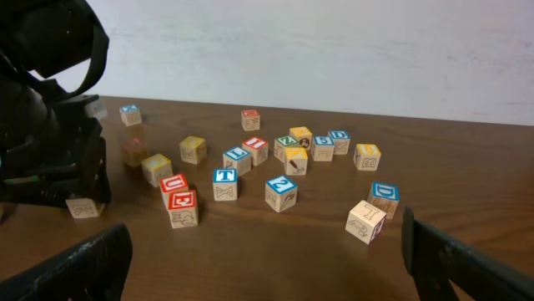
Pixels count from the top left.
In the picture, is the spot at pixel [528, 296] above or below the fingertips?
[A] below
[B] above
A
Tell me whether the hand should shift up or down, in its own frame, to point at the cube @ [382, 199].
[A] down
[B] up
A
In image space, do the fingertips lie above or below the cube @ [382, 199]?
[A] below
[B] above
A
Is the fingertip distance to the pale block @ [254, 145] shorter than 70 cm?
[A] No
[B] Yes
B
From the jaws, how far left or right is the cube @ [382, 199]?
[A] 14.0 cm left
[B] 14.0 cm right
B
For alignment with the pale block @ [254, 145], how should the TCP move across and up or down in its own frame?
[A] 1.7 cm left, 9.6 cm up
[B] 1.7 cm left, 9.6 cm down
B
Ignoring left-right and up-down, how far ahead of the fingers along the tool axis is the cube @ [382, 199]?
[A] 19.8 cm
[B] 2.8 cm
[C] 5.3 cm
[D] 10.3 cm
A
